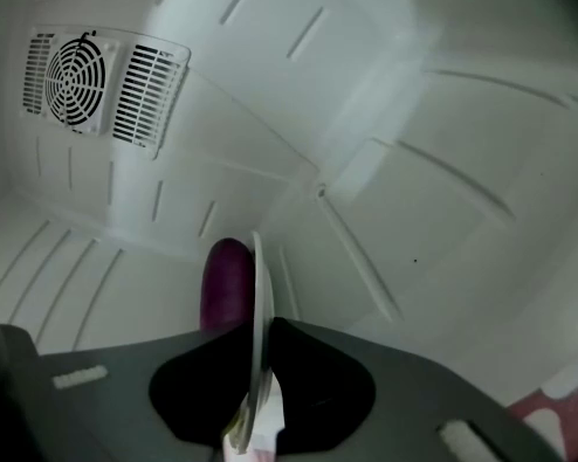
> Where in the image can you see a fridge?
(421, 176)
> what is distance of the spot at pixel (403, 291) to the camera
0.083 m
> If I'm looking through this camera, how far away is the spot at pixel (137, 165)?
0.142 m
